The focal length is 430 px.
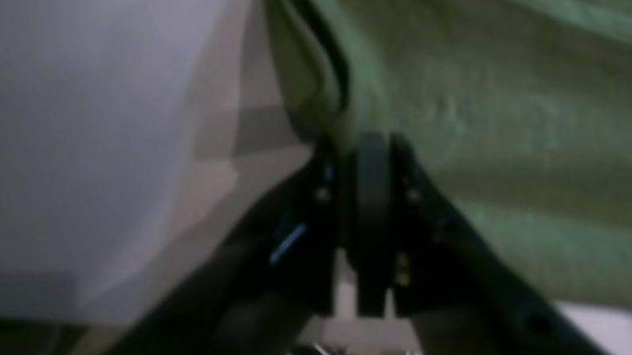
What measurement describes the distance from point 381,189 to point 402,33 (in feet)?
0.19

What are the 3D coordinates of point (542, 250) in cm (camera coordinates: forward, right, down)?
(14.1, 7.8, 2.5)

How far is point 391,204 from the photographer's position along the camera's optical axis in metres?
0.10

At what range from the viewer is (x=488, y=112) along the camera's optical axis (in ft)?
0.44

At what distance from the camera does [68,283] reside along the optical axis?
0.407ft

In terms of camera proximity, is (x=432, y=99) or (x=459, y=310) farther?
(x=432, y=99)

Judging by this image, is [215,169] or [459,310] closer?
[459,310]

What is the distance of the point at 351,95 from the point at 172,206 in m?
0.06

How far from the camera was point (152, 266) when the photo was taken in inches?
4.95

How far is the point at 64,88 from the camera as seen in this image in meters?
0.12

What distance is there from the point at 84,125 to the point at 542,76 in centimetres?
14.0

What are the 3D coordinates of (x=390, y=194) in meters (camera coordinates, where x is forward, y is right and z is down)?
(0.098, 0.017, 0.004)

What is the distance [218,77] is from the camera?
0.13m

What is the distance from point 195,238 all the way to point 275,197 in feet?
0.15

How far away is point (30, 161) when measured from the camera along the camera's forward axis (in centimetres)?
12.2

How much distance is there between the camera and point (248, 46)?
0.13 m

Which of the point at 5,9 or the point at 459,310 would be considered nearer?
the point at 459,310

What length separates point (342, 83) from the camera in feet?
0.41

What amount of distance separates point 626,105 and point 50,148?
181 millimetres

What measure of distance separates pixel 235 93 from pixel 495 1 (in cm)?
8.4

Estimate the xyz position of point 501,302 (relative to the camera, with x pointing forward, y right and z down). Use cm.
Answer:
(6.3, 2.8, 1.9)
